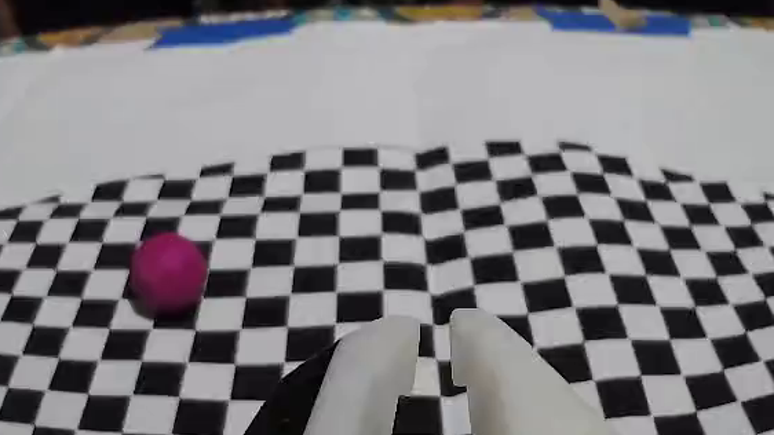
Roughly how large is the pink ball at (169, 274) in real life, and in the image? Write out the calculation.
True size ≈ 3.3 cm
Edges: (169, 233), (169, 310)
Apparent size = 310 - 233 = 77 px
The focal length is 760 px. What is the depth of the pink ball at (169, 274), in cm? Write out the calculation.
Depth = focal length * true size / apparent size = 760 * 3.3 / 77 = 32.6 cm
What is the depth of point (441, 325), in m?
0.308
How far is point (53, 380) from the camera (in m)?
0.280
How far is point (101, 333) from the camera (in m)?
0.305
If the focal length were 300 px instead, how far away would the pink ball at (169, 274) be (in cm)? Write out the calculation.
Depth = focal length * true size / apparent size = 300 * 3.3 / 77 = 12.9 cm
